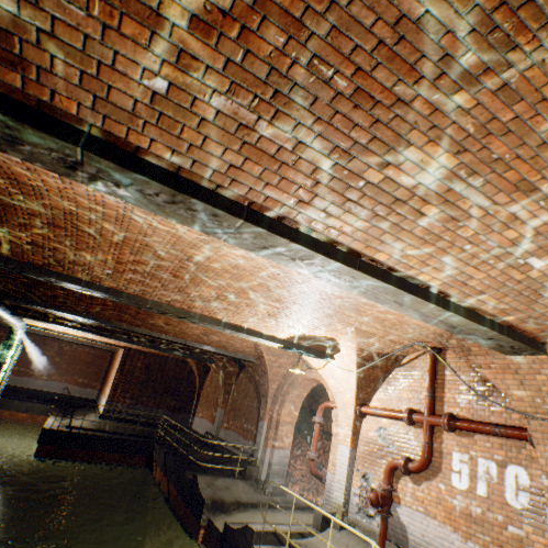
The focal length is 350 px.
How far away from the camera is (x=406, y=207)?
112 inches

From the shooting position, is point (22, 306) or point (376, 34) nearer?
point (376, 34)

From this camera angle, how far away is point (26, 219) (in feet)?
17.6

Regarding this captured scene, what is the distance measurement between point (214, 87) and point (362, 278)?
224 cm

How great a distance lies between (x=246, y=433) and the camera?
47.6 ft

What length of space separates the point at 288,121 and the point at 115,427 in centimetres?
2061

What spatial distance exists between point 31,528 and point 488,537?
18.2 m

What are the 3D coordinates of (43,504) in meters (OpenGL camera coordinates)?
(-10.08, -10.16, -15.56)

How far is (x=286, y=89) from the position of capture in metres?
2.15

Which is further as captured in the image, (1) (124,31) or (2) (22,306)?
(2) (22,306)

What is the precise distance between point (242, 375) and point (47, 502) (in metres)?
9.99

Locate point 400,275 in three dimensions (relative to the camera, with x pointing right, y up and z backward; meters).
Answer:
(1.36, -0.02, -3.70)

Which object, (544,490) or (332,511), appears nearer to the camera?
(544,490)

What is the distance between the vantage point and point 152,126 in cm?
249

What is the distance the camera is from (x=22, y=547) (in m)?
14.7

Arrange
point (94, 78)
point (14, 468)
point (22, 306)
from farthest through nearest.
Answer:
1. point (14, 468)
2. point (22, 306)
3. point (94, 78)

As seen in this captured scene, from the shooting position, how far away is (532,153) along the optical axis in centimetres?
226

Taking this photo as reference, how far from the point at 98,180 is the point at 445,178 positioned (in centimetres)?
268

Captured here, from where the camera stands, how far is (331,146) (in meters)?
2.46

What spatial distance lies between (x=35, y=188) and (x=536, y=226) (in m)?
5.29

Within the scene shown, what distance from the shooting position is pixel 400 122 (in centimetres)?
223

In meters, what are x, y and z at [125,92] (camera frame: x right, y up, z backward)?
(-0.92, 1.13, -2.31)

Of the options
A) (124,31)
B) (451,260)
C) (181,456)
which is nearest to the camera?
(124,31)
